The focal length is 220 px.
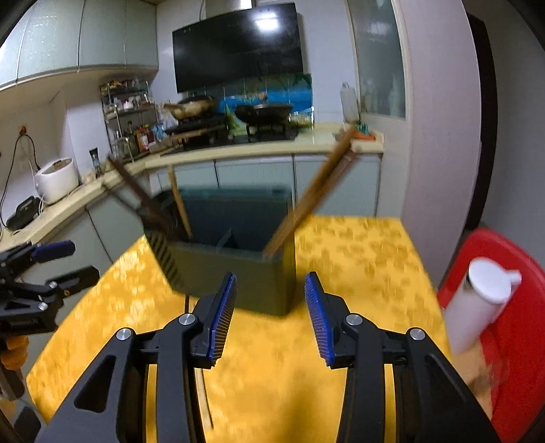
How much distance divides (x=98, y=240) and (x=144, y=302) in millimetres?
690

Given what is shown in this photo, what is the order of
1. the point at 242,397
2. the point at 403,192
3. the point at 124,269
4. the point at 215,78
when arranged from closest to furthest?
the point at 242,397, the point at 124,269, the point at 403,192, the point at 215,78

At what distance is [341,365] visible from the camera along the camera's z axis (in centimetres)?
6.4

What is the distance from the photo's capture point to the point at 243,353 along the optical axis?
236 millimetres

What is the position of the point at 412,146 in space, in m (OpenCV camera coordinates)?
(0.426, -0.231, 0.535)

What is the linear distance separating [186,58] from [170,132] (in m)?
0.58

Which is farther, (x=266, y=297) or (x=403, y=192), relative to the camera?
(x=403, y=192)

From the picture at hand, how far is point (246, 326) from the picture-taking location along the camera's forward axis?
0.894 feet

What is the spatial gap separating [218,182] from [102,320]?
0.83m

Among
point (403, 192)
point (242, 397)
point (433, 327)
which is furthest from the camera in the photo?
point (403, 192)

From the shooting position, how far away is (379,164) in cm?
83.6

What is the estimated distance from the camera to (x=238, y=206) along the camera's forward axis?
25.5 centimetres

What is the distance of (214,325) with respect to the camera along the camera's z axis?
77mm

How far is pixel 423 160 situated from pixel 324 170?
565mm

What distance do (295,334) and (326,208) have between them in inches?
31.23

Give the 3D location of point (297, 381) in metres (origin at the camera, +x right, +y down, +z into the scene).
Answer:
(0.029, 0.181, 0.196)

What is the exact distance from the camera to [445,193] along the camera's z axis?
572mm

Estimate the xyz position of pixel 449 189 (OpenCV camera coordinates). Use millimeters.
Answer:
(617, -114, 562)

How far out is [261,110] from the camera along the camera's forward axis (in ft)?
3.10

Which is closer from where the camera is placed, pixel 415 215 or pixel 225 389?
pixel 225 389

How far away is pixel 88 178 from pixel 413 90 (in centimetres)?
153.6

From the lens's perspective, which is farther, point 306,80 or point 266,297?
point 306,80

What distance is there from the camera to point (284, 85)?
120.5cm
